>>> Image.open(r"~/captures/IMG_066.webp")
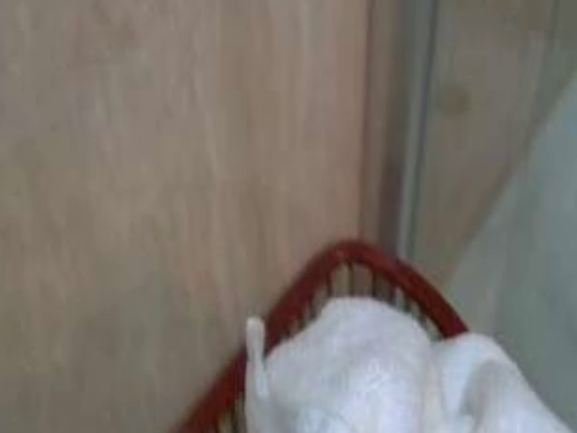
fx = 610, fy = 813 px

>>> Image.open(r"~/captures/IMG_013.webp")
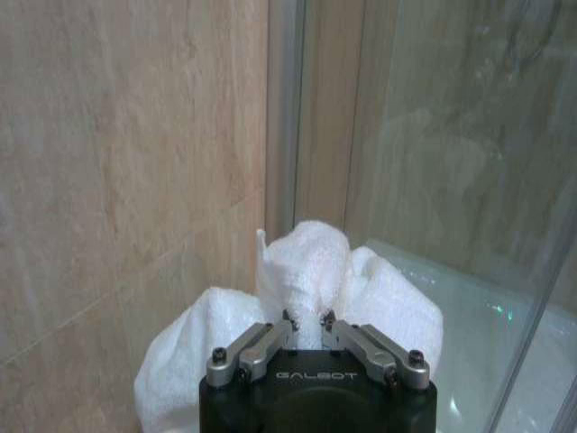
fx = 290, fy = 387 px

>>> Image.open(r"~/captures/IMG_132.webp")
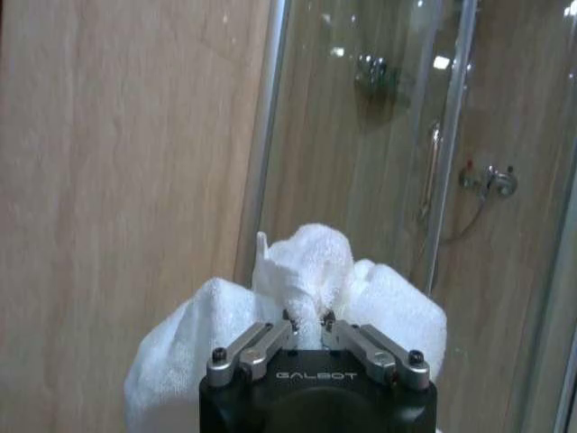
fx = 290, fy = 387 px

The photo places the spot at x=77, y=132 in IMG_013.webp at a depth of 21.2 cm.
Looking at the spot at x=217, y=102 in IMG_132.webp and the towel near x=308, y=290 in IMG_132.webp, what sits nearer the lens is the towel near x=308, y=290 in IMG_132.webp.
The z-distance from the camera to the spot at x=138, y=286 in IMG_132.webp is 54.8 cm.
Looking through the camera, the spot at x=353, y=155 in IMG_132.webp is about 66.8 cm away.
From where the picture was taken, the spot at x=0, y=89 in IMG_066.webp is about 24.3 cm away.
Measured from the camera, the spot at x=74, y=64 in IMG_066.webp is 26.7 cm away.
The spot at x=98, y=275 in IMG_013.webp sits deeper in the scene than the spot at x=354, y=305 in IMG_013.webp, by 6.1 cm.
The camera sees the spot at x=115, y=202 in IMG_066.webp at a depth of 30.9 cm.
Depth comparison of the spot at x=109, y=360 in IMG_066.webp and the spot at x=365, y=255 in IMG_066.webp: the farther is the spot at x=365, y=255 in IMG_066.webp.
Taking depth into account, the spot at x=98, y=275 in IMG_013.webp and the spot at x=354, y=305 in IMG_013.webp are 22.0 cm apart.
